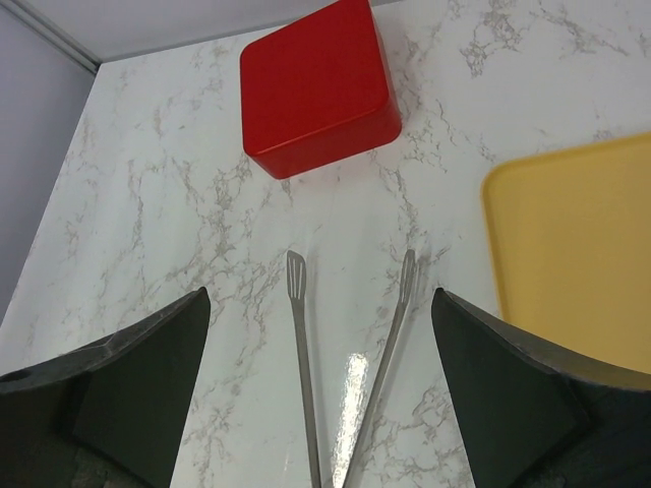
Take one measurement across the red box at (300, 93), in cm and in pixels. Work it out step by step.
Physical span ≈ 18.4 cm
Edges: (242, 113), (386, 64)
Span in the image = √((386 − 242)² + (113 − 64)²) = 152 px
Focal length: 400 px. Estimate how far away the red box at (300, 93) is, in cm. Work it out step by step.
Distance = focal length × physical span ÷ span in the image = 400 × 18.4 ÷ 152 = 48.4 cm
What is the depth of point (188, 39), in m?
0.721
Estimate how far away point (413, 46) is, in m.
0.505
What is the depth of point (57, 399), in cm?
6.5
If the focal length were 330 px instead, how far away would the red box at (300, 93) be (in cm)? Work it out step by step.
Distance = focal length × physical span ÷ span in the image = 330 × 18.4 ÷ 152 = 39.9 cm
